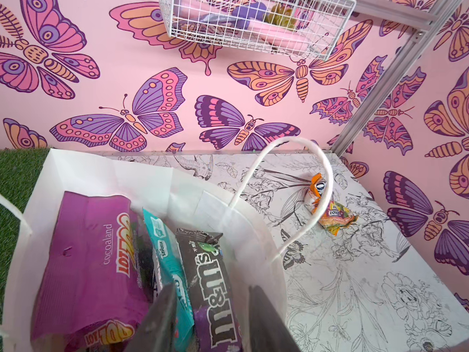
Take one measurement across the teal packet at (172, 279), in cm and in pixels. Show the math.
Physical size ≈ 2.3 cm
Edge pixels: (160, 282), (184, 277)
Size in pixels = √((184 - 160)² + (282 - 277)²) = 25 px
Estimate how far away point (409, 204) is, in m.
0.657
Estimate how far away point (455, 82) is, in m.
0.559
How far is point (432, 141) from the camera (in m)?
0.603
